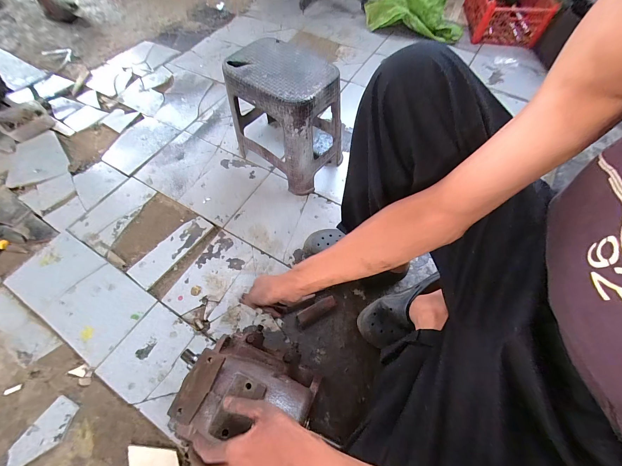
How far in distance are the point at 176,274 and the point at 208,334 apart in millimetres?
192

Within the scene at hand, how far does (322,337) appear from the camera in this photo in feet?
2.11

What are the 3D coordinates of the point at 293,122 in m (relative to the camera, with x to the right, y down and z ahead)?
(-0.041, -0.266, 0.640)

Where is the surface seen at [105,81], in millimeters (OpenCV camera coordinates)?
(-889, -659, 1152)

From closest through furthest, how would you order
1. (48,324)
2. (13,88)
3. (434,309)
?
1. (434,309)
2. (48,324)
3. (13,88)

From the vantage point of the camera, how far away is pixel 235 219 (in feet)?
2.62

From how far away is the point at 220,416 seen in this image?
389mm

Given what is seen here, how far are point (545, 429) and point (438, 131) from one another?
0.38 meters

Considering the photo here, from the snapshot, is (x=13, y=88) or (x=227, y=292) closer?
(x=227, y=292)

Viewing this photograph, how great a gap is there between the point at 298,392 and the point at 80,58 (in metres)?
1.70

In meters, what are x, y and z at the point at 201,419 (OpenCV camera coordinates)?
(-0.175, 0.297, 0.423)

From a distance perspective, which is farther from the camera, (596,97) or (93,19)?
(93,19)

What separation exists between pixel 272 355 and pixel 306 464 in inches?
8.53

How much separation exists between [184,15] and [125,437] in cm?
178.4

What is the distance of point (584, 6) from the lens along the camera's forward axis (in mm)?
1074

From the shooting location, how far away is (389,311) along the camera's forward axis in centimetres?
58.8

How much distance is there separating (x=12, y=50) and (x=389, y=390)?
213.5 cm

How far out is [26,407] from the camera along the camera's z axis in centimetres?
58.8

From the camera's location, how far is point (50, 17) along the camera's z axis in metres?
1.40

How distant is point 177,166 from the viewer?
0.90 meters

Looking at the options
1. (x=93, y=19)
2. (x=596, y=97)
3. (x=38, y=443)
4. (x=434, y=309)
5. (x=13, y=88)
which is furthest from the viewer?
(x=93, y=19)

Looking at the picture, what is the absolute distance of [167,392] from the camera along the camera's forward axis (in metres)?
0.59

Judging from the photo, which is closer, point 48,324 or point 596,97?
point 596,97
